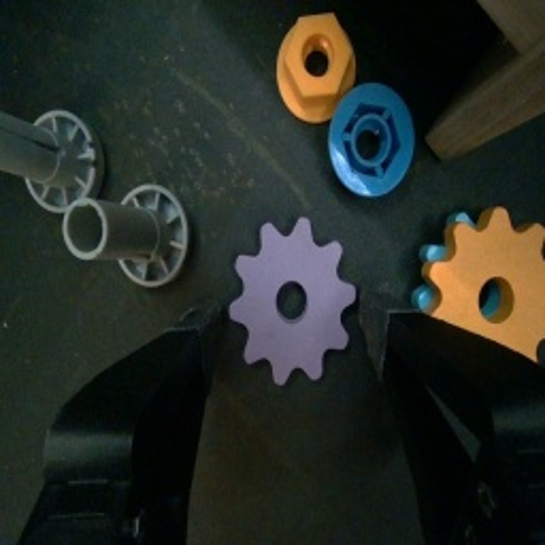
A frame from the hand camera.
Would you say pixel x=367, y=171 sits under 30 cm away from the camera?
Yes
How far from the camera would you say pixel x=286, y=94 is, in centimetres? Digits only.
13.9
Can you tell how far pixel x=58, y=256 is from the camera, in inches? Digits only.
5.8
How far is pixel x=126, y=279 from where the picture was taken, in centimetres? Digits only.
14.6
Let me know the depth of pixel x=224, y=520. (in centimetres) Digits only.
14.9
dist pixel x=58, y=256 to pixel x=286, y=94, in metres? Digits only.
0.113
